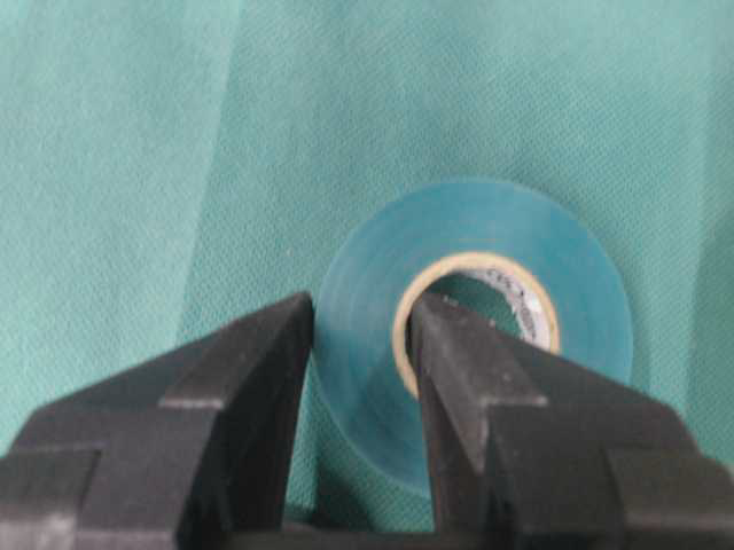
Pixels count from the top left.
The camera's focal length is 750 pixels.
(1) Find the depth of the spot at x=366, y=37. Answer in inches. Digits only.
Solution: 7.0
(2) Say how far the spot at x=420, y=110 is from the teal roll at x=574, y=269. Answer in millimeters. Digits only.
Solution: 54
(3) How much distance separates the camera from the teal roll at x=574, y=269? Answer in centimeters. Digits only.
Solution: 16.0
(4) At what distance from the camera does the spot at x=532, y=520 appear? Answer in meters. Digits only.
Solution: 0.078
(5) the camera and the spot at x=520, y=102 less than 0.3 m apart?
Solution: Yep
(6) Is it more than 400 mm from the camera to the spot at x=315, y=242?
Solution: Nope
